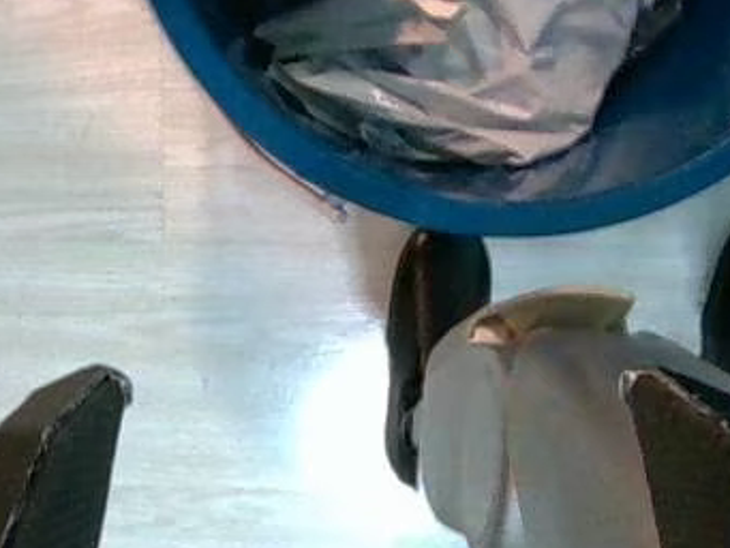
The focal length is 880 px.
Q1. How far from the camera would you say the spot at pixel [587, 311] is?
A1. 32.7 cm

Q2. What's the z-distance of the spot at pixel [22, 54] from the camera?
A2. 57.9 cm

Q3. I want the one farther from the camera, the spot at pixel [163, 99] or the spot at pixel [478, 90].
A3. the spot at pixel [163, 99]

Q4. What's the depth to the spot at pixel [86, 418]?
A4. 9.4 cm

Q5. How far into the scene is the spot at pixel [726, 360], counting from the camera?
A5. 59.7 cm

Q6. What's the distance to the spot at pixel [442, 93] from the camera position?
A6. 47.2 cm

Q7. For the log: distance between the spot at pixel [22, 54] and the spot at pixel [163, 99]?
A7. 10.0 cm

